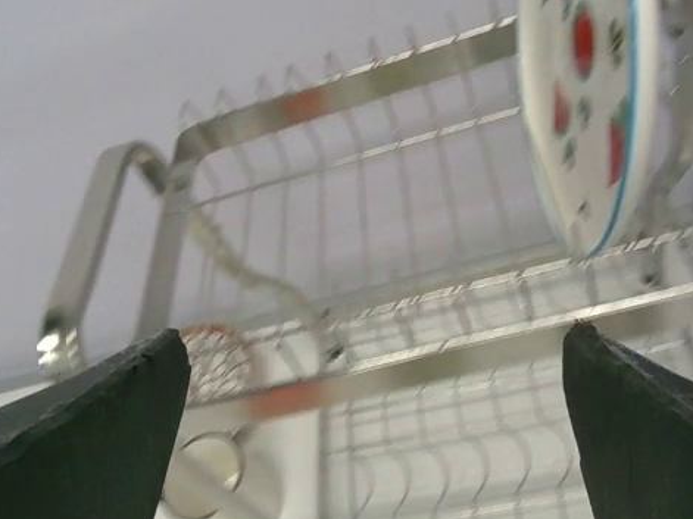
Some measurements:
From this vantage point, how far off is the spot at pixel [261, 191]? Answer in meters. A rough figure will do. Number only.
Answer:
0.70
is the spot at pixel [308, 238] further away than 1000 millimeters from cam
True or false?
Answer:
false
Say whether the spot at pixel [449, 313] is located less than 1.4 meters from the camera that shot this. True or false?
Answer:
true
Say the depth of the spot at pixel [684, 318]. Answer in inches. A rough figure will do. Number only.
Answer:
12
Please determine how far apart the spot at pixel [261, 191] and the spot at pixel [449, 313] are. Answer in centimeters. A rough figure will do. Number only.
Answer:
27
